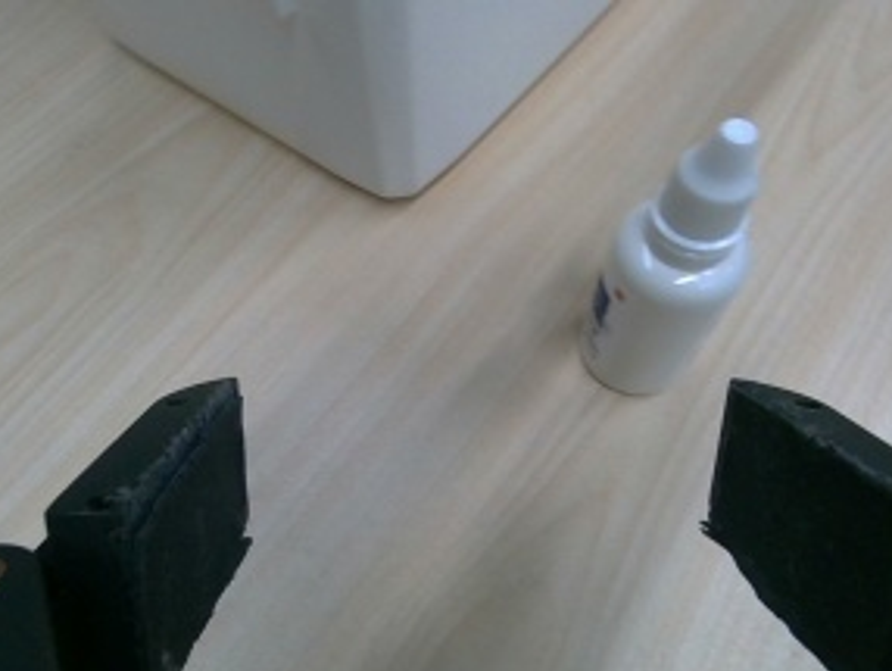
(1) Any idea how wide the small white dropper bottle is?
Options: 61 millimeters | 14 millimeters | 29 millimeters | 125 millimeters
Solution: 29 millimeters
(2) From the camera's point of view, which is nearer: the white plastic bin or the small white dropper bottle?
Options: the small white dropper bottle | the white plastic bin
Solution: the small white dropper bottle
